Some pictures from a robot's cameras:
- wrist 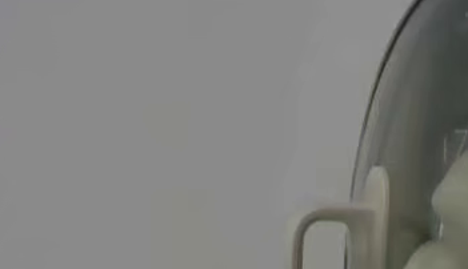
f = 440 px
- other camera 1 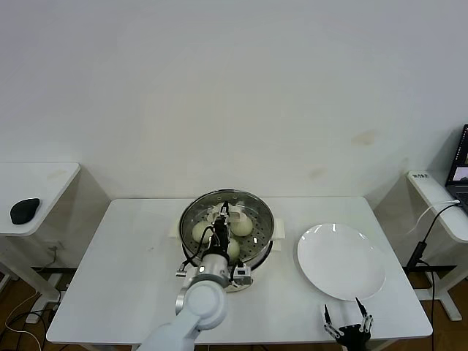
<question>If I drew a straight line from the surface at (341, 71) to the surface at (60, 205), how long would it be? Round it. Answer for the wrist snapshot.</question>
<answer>around 14 inches</answer>
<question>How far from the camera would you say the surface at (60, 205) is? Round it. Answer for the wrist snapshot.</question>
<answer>around 20 inches</answer>
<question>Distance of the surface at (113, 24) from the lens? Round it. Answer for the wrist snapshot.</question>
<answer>around 20 inches</answer>
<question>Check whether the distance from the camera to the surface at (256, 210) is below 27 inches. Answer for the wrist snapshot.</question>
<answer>yes</answer>
